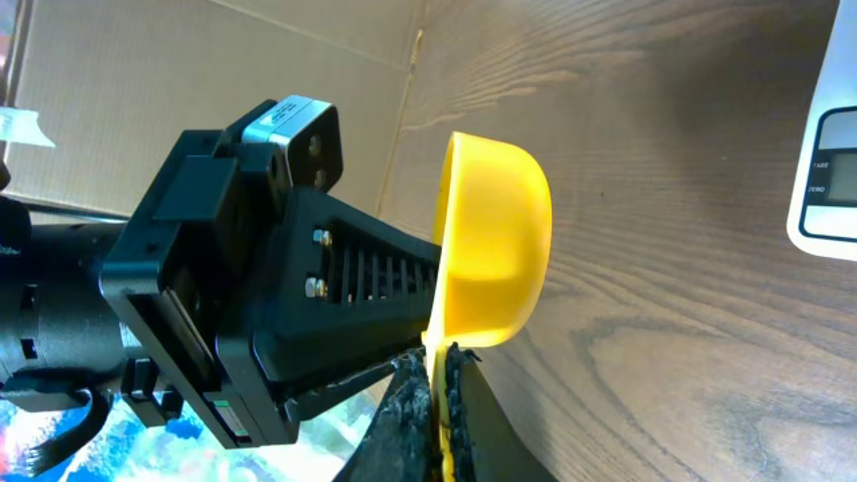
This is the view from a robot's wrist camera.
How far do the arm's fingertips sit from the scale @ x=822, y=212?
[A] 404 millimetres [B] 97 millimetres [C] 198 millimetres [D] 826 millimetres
[C] 198 millimetres
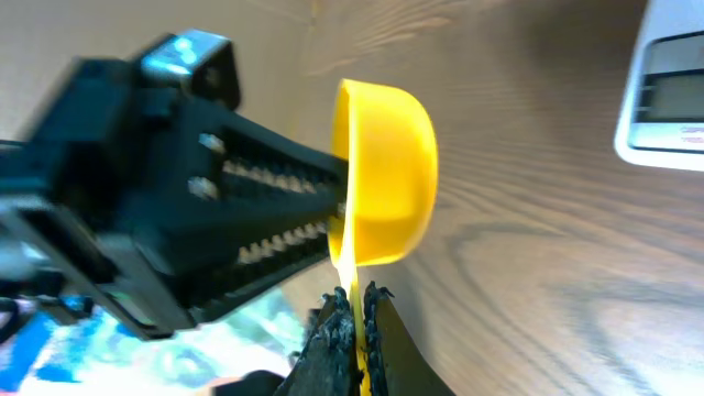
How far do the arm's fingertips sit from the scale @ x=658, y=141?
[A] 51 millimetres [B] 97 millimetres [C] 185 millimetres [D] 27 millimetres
[C] 185 millimetres
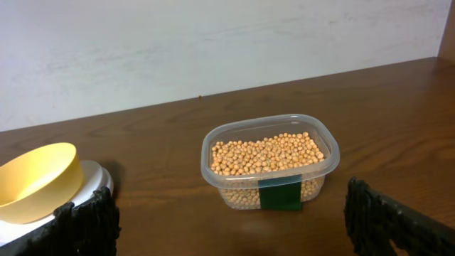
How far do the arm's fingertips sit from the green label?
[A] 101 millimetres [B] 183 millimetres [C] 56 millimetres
[B] 183 millimetres
